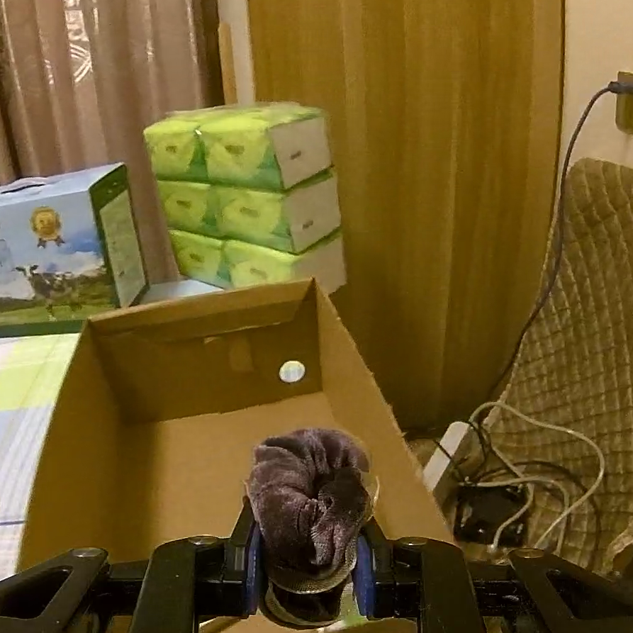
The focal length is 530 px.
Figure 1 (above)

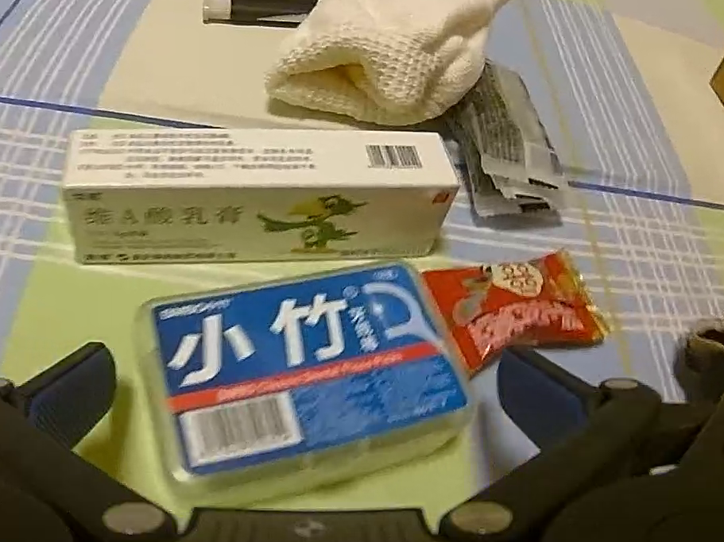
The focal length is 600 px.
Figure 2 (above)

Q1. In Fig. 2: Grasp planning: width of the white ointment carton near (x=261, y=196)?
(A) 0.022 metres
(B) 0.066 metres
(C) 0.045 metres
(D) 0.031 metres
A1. C

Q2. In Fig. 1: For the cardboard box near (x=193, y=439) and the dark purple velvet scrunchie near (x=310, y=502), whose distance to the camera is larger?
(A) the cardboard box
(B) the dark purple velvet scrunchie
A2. A

